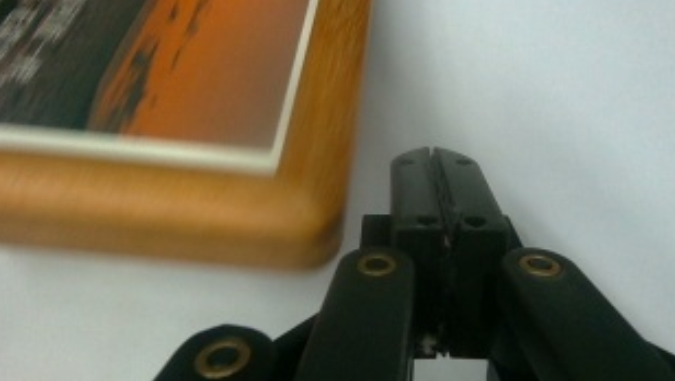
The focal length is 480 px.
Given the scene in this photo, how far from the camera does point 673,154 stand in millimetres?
153

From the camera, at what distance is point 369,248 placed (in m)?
0.078

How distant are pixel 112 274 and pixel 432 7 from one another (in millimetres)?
141

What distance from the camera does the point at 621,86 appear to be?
0.163 metres

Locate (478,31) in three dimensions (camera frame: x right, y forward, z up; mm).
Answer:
(53, 172, 60)

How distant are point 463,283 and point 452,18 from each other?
0.127 metres

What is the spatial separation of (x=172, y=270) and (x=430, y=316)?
0.303 feet

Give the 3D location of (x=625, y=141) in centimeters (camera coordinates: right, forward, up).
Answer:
(10.0, 15.5, 1.7)

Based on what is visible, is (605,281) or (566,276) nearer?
(566,276)

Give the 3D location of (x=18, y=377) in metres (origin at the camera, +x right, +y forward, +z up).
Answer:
(-0.085, 0.138, -0.050)

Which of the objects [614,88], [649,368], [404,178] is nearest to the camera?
[649,368]

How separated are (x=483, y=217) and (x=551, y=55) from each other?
11.7 cm

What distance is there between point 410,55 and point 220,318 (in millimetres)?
108

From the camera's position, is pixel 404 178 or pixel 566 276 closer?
pixel 566 276

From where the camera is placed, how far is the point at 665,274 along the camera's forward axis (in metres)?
0.140

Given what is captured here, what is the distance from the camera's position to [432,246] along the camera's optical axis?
0.079 m

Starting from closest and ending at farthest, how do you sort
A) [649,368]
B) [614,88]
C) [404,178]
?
1. [649,368]
2. [404,178]
3. [614,88]

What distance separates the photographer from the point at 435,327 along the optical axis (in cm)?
8.0

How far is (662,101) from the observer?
6.30 inches

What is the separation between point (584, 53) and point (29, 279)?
197 millimetres

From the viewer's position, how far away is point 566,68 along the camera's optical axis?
0.165 metres

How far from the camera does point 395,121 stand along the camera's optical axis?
0.160 meters
